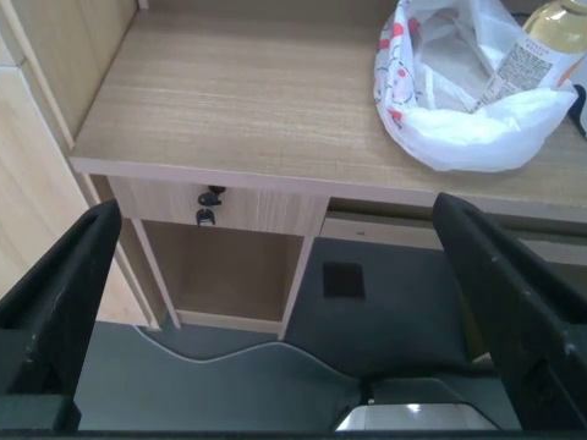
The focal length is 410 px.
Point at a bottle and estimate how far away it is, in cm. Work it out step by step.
Pixel: (564, 26)
Edge pixels: (521, 37), (569, 74)
Apparent size = √((569 - 521)² + (74 - 37)²) = 61 px
Actual size ≈ 6.2 cm
Depth = focal length × actual size / apparent size = 410 × 6.2 / 61 = 41.7 cm
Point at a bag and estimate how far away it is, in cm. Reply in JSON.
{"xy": [448, 37], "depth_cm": 60.2}
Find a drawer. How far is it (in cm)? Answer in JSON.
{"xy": [254, 209], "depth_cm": 54.1}
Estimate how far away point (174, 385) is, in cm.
101.9
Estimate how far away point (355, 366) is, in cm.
104.6
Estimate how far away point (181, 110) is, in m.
0.516
